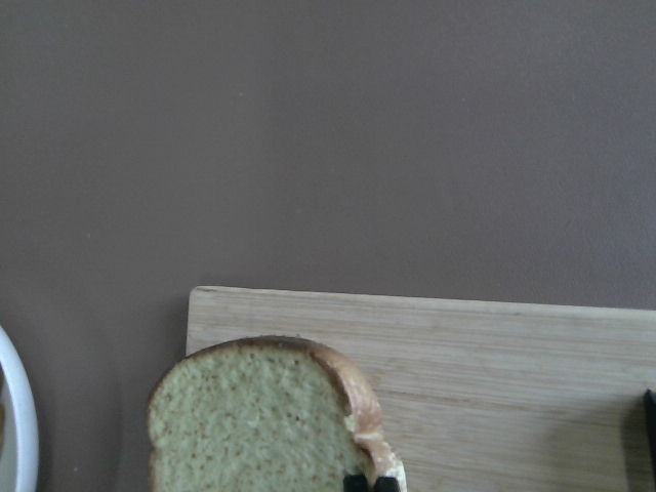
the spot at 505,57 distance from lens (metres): 0.216
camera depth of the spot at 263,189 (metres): 0.239
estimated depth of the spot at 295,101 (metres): 0.240
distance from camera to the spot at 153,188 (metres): 0.256
